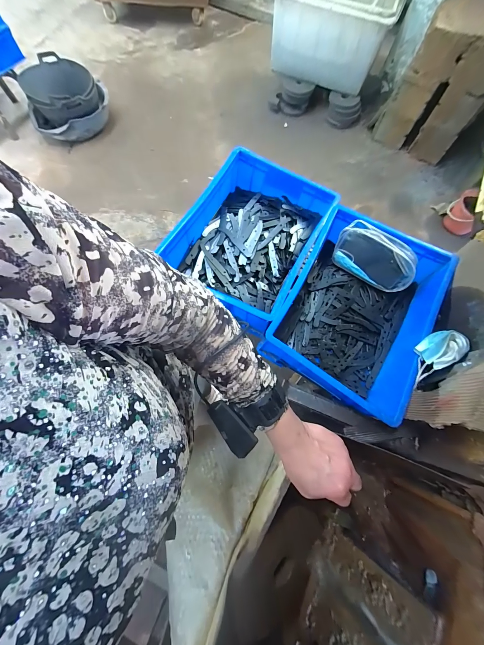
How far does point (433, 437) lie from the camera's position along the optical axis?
47.6 cm

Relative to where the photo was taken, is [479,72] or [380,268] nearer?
[380,268]

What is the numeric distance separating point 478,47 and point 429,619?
2.180m

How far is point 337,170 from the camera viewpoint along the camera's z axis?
1851mm

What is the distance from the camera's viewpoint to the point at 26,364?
122 millimetres

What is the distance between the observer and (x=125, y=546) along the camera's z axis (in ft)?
0.532

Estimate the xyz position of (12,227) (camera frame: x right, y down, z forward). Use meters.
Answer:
(-0.101, -0.042, 0.110)

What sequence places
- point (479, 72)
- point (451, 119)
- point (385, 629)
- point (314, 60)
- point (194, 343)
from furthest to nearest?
point (314, 60) > point (451, 119) > point (479, 72) > point (385, 629) > point (194, 343)

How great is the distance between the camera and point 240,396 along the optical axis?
0.994 ft

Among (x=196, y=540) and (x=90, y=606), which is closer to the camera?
(x=90, y=606)

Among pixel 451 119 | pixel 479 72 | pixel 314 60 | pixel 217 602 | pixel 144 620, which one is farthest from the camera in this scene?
pixel 314 60

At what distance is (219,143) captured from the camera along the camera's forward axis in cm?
203.1

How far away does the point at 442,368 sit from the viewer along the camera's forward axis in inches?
18.27

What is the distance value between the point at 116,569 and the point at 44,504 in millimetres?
75

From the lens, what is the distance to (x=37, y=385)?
0.126 meters

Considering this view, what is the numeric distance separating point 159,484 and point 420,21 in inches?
104.20

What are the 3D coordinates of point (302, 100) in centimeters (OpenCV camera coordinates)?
(44.2, -163.7, 183.6)

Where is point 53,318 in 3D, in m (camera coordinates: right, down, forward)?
(-0.100, -0.002, 0.133)

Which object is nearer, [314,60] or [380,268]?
[380,268]

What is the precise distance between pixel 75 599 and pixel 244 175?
0.823m

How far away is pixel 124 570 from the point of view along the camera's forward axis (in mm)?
165

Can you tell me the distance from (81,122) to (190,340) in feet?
6.970

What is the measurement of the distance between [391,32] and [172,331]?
287.3 centimetres
